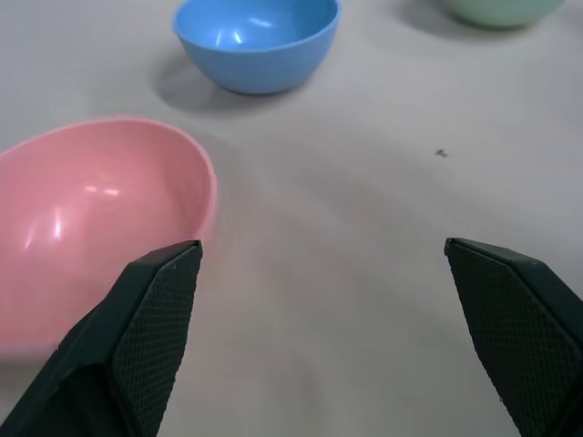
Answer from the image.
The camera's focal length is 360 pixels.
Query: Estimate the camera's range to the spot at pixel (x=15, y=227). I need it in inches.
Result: 7.9 in
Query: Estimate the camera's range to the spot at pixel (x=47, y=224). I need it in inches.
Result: 8.4 in
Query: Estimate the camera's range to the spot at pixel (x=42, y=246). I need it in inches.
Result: 8.2 in
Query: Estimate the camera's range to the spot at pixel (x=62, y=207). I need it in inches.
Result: 8.6 in
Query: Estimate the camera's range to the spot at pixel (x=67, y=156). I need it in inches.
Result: 8.4 in
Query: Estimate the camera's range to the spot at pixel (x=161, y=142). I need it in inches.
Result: 8.3 in
